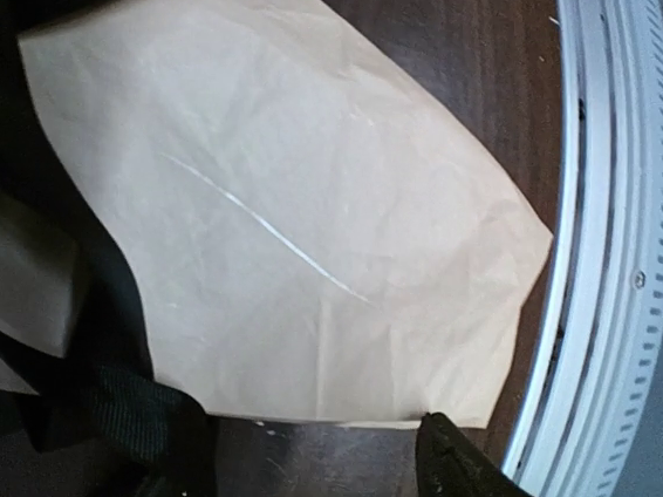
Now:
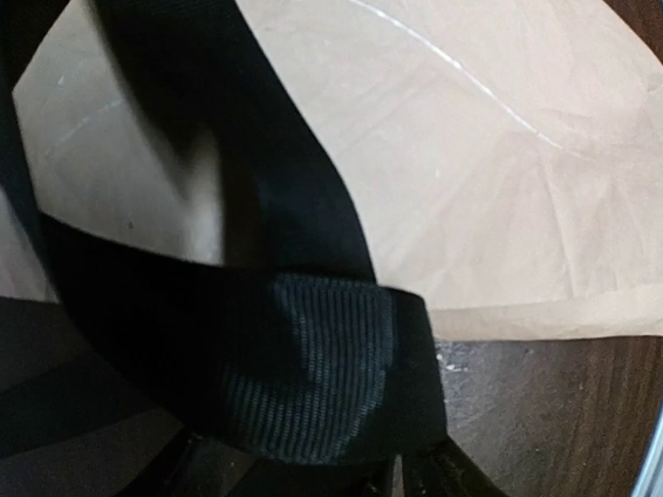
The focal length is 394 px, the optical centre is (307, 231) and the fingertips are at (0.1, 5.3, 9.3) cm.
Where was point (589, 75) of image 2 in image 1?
[409, 213]
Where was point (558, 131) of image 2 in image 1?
[351, 274]
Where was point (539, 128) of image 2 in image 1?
[332, 271]
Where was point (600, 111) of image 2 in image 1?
[408, 251]
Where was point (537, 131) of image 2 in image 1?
[328, 275]
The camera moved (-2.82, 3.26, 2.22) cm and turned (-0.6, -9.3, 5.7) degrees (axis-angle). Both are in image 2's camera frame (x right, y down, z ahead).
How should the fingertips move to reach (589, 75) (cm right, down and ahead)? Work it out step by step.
Match in image 1: (409, 213)
Lens distortion: too large to triangulate
Estimated depth ~ 7.8 cm
Right of the camera ~ 7.2 cm
Down from the camera ~ -4.0 cm
Offset = (right, down, depth) - fingertips = (7.2, -4.0, 7.8) - (0.1, 5.3, 9.3) = (7.1, -9.3, -1.5) cm
Is that point where the fingertips would close? no
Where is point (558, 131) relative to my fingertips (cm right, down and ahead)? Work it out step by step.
Match in image 1: (351, 274)
Lens distortion: too large to triangulate
Estimated depth ~ 7.4 cm
Right of the camera ~ 5.6 cm
Down from the camera ~ -2.2 cm
Offset = (right, down, depth) - fingertips = (5.6, -2.2, 7.4) - (0.1, 5.3, 9.3) = (5.5, -7.5, -1.9) cm
Is that point where the fingertips would close? no
